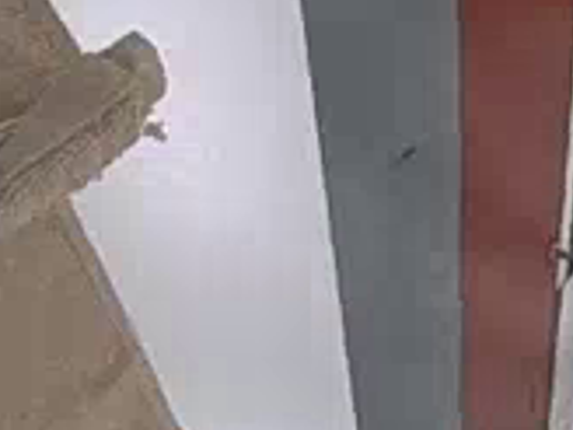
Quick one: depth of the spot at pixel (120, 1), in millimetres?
395 millimetres.
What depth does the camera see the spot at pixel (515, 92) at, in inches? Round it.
105 inches.
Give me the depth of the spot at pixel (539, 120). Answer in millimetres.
2881 millimetres.
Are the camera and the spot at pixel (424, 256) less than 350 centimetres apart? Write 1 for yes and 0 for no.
1
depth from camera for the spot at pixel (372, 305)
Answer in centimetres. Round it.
241 centimetres.
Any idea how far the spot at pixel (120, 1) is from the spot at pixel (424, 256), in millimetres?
2251 millimetres.
